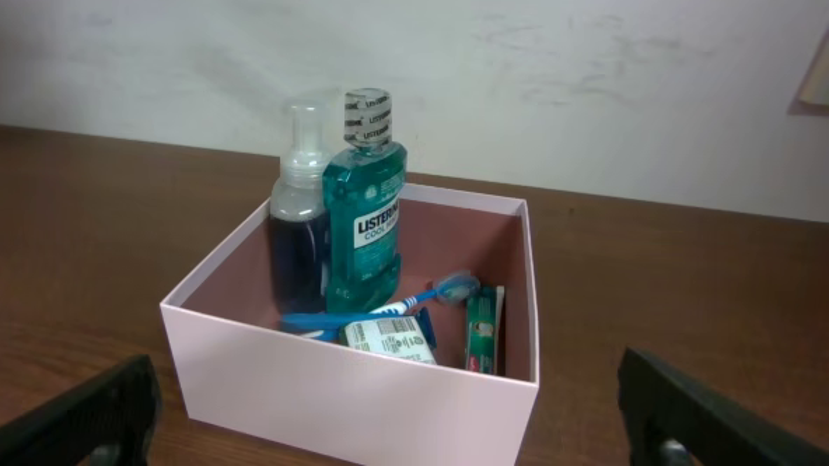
**What's the left-right separation from the fingertips to the mouthwash at (x=363, y=178)?**
In the left-right direction, the mouthwash at (x=363, y=178) is displaced from the claw by 1.1 cm to the left.

**What's the along-axis gap between the gripper tips and the mouthwash at (x=363, y=178)?**
Measured along the approach axis, the fingertips are short of the mouthwash at (x=363, y=178) by 21.4 cm.

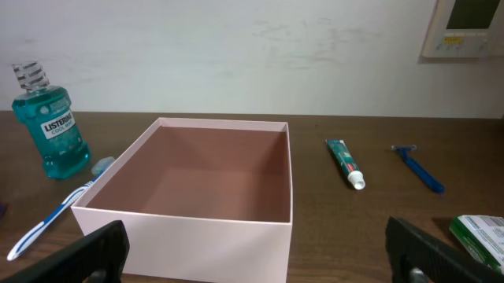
**What's the left-right separation from the fingertips to the blue bottle?**
In the left-right direction, the blue bottle is displaced from the claw by 29.7 cm to the left.

**What's the along-axis gap between the gripper tips and the toothpaste tube at (x=354, y=175)?**
Measured along the approach axis, the fingertips are short of the toothpaste tube at (x=354, y=175) by 25.2 cm.

